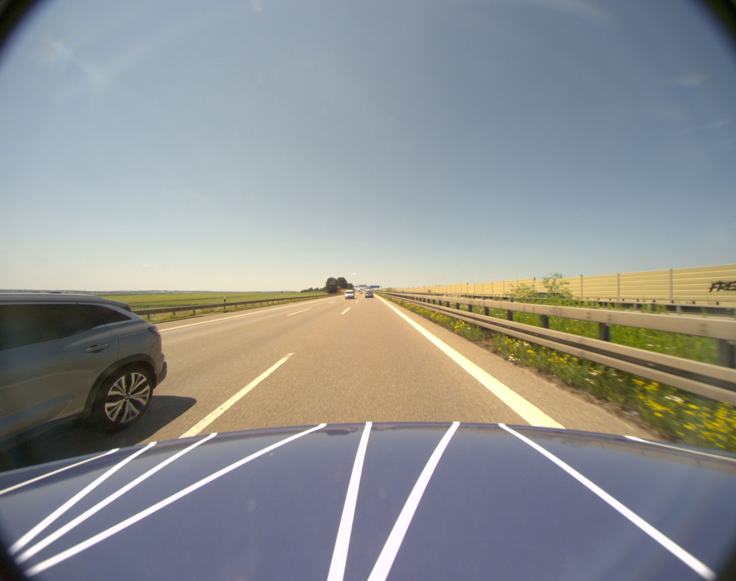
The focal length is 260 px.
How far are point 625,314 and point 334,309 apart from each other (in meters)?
19.3

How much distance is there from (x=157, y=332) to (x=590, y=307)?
31.8 ft

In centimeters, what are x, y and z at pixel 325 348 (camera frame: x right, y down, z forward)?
(-129, 163, 762)

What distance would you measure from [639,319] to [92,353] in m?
8.15

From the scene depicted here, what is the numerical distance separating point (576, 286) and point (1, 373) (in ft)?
149

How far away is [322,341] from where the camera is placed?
880 centimetres

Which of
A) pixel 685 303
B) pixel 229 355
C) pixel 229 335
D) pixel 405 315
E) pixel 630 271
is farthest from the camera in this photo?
pixel 630 271

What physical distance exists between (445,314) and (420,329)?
1240 millimetres

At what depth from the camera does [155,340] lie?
11.9 ft

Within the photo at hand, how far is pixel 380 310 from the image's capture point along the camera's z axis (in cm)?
2077

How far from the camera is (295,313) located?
19857mm

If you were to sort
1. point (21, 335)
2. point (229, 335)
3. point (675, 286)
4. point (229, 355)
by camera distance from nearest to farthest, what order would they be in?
point (21, 335)
point (229, 355)
point (229, 335)
point (675, 286)

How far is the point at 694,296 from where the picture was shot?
22.4 metres

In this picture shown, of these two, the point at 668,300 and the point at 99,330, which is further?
the point at 668,300

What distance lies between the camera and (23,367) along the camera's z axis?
2231 millimetres

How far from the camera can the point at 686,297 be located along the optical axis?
19.9m

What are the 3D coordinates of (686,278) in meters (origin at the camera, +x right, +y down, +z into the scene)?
(28.01, -1.30, 22.80)

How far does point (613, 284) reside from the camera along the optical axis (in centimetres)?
2988

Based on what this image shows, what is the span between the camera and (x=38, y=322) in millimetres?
2472

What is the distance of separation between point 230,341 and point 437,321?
8.01 metres

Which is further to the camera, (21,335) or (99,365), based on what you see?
(99,365)

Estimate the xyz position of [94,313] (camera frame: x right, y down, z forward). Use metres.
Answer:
(-3.19, 0.24, 3.00)

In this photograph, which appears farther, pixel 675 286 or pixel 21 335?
pixel 675 286
